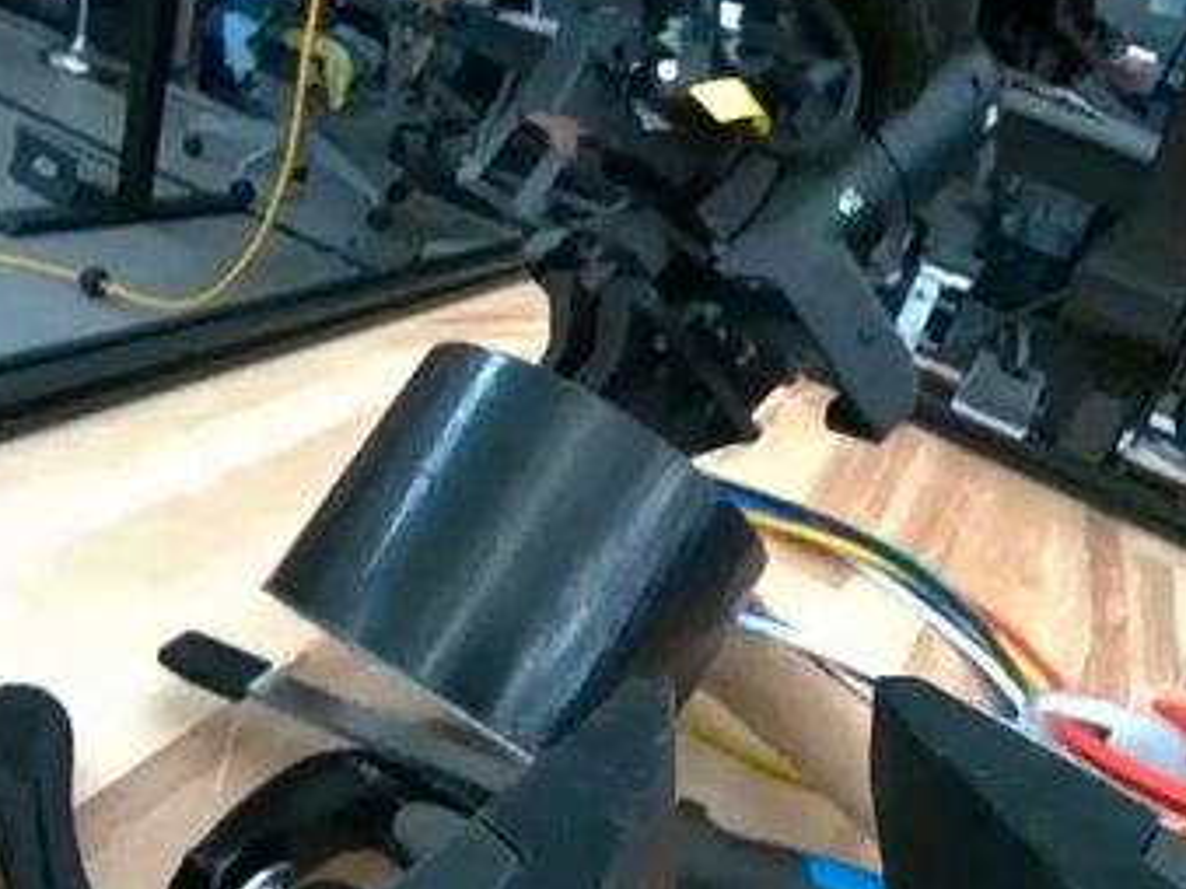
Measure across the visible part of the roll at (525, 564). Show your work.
True size ≈ 7.8 cm
Edges: (435, 696), (627, 415)
Size in pixels = sqrt((627 - 435)^2 + (696 - 415)^2) = 340 px
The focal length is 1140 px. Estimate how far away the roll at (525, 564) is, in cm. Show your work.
Depth = focal length * true size / size in pixels = 1140 * 7.8 / 340 = 26.2 cm
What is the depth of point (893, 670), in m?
0.455
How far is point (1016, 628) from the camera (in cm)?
52.5
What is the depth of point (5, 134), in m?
3.117
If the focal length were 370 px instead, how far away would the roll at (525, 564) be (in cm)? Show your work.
Depth = focal length * true size / size in pixels = 370 * 7.8 / 340 = 8.5 cm
